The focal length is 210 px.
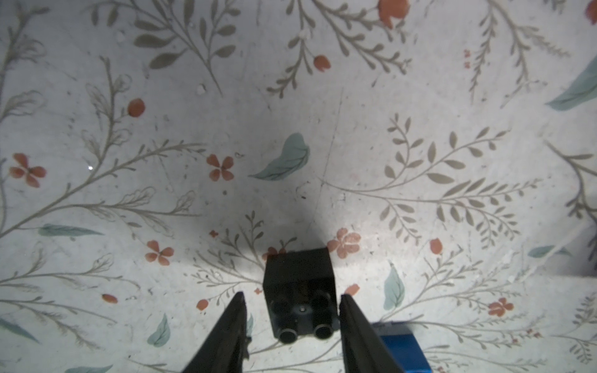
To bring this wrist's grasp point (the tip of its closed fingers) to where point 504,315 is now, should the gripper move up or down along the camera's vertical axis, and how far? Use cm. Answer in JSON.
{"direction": "down", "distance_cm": 2.1}

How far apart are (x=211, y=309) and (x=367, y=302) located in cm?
8.8

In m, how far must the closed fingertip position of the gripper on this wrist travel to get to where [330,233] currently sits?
0.03

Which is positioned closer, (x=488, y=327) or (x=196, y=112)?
(x=196, y=112)

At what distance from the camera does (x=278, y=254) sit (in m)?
0.11

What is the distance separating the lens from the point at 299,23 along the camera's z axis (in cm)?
7.6

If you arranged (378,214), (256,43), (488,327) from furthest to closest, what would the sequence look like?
(488,327) > (378,214) > (256,43)

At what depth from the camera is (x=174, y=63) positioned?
0.258ft

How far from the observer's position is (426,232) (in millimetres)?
105

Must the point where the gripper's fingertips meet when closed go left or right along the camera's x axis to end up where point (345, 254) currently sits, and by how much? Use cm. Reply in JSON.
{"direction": "right", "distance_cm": 2.4}

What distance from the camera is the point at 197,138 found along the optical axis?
3.44 inches

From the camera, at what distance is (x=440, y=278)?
114 millimetres

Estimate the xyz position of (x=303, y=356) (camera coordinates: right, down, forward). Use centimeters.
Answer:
(0.3, 10.0, 13.1)

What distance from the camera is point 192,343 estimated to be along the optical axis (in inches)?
4.90

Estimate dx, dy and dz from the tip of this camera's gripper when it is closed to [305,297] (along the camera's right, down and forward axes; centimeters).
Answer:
(0.3, -0.6, -0.6)

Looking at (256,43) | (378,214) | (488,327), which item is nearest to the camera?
(256,43)

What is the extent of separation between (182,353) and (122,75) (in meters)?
0.14

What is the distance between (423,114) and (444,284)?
0.09 m

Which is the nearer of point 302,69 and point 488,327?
point 302,69

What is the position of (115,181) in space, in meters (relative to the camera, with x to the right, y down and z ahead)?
(-0.081, -0.002, 0.092)

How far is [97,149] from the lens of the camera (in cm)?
8.8

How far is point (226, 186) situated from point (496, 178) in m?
0.12

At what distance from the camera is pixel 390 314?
0.12 meters

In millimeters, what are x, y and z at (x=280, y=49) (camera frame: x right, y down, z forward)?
(-7, -48, 78)

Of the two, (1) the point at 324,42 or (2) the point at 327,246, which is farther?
(2) the point at 327,246

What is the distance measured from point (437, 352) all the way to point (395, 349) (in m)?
0.04

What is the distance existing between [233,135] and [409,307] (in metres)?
0.13
